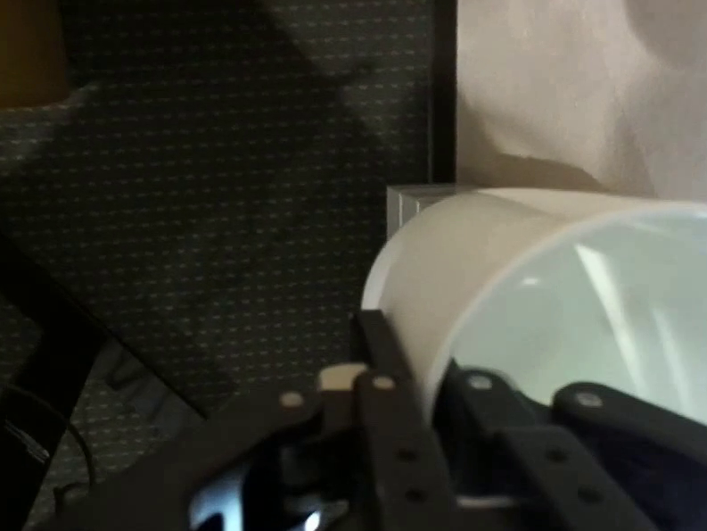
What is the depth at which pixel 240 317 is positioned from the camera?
3.885ft

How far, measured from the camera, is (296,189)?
3.765ft

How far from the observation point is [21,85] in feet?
2.265

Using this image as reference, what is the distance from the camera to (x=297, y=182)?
1.145 metres

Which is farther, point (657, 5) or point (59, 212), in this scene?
point (59, 212)

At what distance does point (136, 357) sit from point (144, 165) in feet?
1.101

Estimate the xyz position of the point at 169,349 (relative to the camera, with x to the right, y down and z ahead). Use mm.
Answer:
(-336, 154, 1166)

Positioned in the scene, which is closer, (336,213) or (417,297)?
(417,297)

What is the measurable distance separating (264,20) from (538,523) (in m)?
1.077

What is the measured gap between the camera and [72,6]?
992mm

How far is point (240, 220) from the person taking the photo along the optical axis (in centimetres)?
114.0

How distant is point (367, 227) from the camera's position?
119.5cm

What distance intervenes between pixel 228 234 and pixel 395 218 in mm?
323

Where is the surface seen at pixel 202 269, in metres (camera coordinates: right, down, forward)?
(-0.270, 0.008, 1.146)

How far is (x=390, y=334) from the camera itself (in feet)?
0.506

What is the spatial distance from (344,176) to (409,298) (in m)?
1.016

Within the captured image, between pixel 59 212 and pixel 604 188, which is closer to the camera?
pixel 604 188

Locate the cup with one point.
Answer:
(635, 313)
